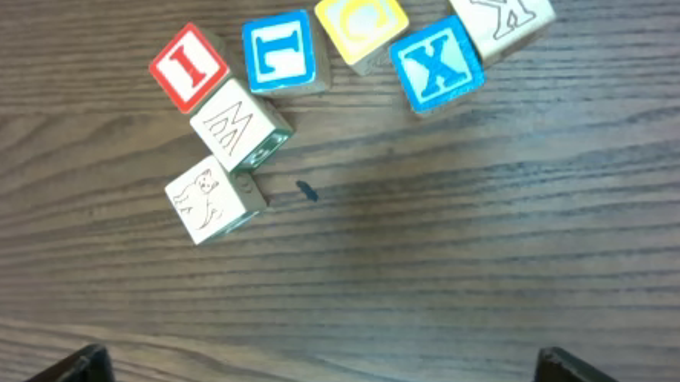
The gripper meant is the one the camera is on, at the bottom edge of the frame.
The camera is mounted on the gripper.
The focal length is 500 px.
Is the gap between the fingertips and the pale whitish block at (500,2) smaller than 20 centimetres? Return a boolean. true
